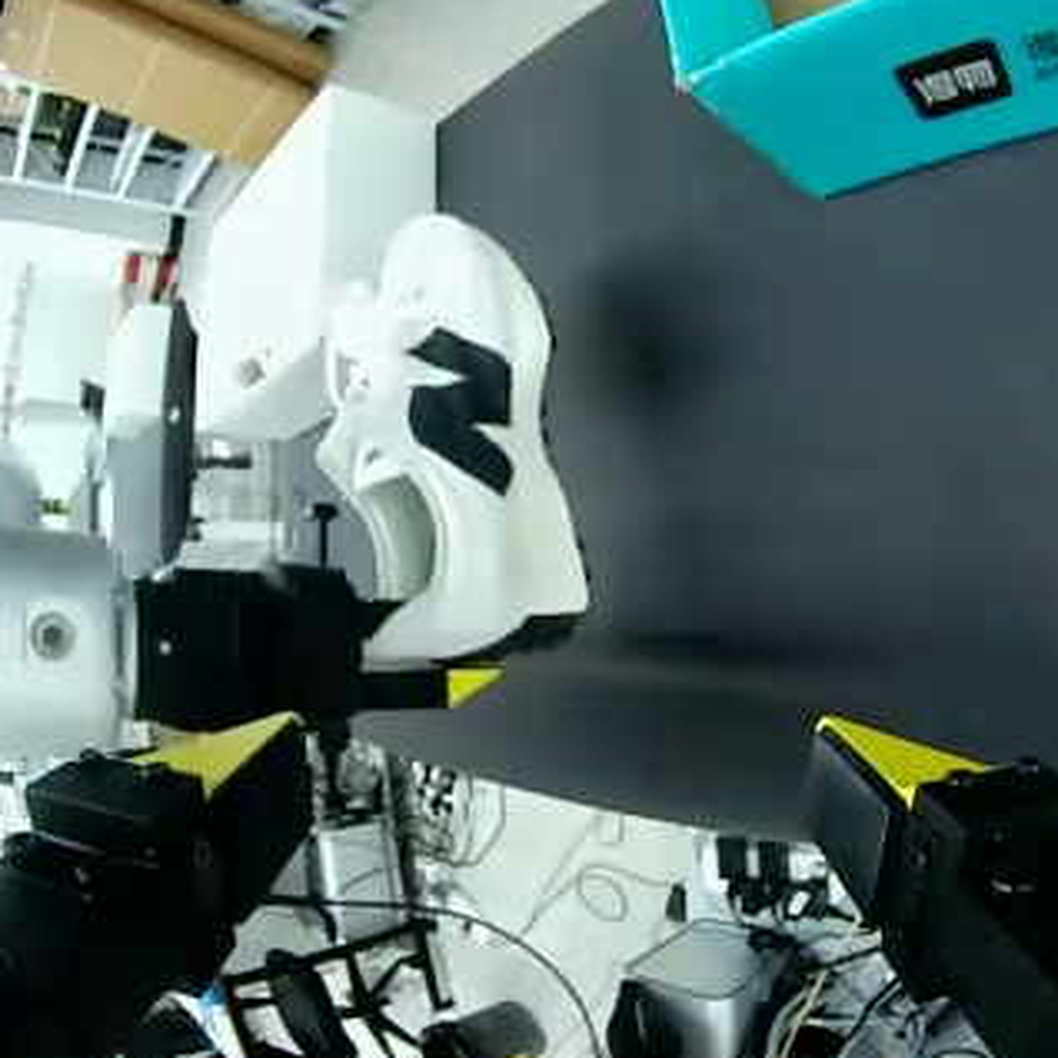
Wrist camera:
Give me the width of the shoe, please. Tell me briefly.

I'd estimate 5 in.

